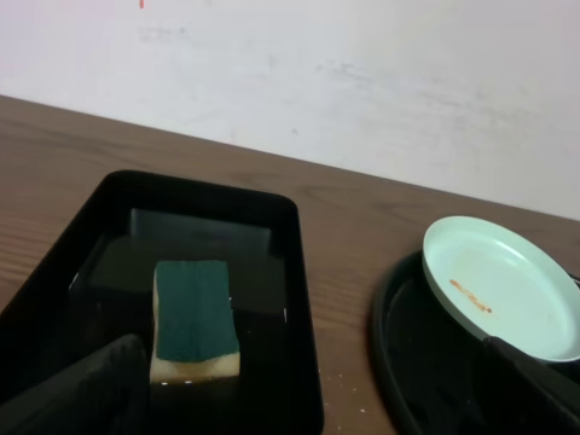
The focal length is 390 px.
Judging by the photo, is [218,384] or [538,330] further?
[538,330]

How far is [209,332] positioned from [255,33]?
417 millimetres

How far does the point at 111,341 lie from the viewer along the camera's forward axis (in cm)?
27.8

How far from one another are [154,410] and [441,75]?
0.534m

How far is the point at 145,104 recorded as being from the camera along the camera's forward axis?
0.585 m

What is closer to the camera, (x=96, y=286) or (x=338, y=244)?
(x=96, y=286)

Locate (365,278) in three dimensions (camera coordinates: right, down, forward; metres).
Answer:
(0.079, 0.063, 0.404)

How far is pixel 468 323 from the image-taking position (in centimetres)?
34.2

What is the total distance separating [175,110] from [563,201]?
66.2cm

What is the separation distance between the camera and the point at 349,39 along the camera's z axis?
52.6 centimetres

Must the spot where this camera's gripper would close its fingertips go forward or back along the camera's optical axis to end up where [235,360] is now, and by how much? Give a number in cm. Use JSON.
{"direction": "forward", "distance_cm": 16.4}

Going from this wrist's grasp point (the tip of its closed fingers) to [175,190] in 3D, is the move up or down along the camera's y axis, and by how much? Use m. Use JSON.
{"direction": "up", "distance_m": 0.061}

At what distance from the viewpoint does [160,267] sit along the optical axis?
0.301 meters

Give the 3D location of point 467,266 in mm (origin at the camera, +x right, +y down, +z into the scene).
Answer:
(197, 54, 425)

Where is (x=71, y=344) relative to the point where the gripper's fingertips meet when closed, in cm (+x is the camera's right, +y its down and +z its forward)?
(-15.0, 5.2, 17.4)

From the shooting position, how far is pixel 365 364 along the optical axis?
1.014 ft

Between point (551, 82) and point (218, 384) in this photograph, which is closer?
point (218, 384)

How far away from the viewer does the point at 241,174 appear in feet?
1.775

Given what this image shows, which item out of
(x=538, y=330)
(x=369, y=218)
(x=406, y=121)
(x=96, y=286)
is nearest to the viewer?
(x=96, y=286)

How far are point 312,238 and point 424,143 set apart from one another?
28.2cm

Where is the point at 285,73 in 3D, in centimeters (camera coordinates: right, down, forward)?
(-0.5, -20.3, 55.3)

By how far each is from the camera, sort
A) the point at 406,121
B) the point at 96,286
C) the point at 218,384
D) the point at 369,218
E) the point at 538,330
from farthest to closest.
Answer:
the point at 406,121 > the point at 369,218 > the point at 538,330 > the point at 96,286 > the point at 218,384

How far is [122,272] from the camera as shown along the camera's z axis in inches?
13.24

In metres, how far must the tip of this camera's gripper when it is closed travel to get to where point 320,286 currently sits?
0.286

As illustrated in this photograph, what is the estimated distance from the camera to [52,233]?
36.1 centimetres

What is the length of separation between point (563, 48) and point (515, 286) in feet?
1.167

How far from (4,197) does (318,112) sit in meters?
0.396
